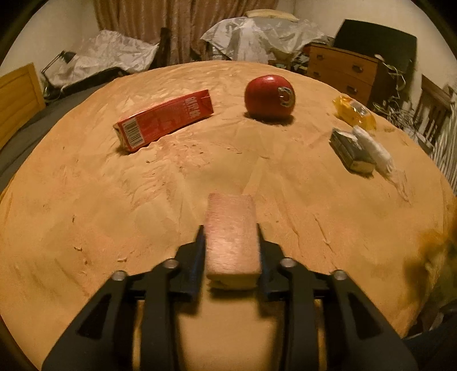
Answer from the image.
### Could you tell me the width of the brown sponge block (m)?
0.029 meters

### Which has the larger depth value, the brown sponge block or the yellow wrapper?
the yellow wrapper

